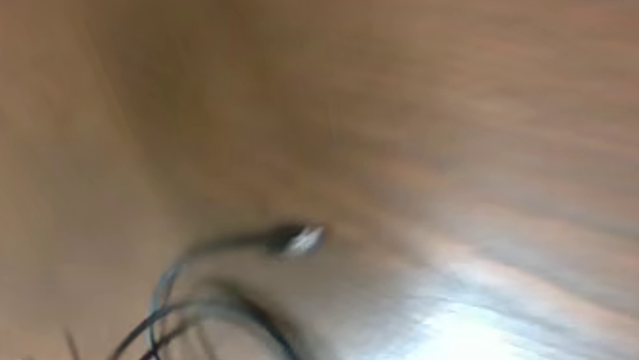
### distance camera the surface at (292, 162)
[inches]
12.8 inches or so.

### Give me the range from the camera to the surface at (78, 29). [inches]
It's about 15.9 inches away.

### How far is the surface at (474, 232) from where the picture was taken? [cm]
The surface at (474, 232) sits about 27.5 centimetres away.

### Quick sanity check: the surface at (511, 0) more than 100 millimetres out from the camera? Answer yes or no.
Yes.

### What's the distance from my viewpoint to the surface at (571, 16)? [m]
That's 0.247 metres.

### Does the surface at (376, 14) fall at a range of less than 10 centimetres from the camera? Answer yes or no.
No.

